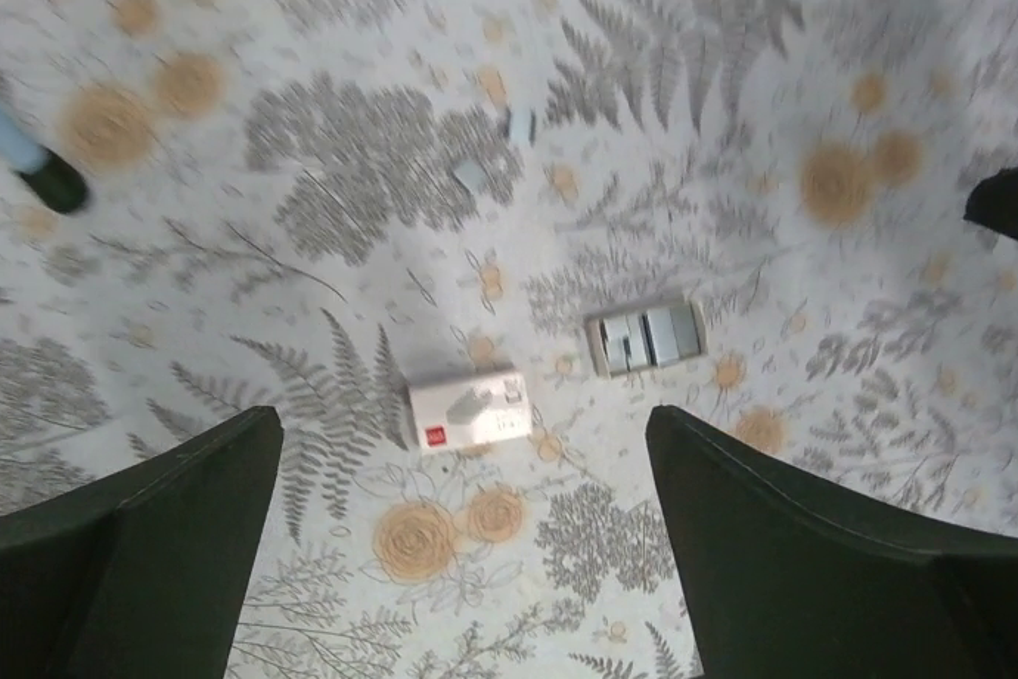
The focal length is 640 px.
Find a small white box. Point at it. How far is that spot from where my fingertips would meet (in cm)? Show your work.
Where the fingertips would meet: pixel (467, 411), depth ≈ 14.9 cm
Small white box: pixel (471, 412), depth ≈ 29.6 cm
Forward = object depth − fingertip depth = 29.6 − 14.9 = 14.7 cm
Right of the fingertips ≈ 0.0 cm
Down from the fingertips ≈ 1.9 cm
Straight-line distance = √(forward² + right² + down²) = √(14.7² + 0.0² + 1.9²) = 14.8 cm
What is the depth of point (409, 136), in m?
0.306
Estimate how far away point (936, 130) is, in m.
0.353
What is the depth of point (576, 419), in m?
0.321
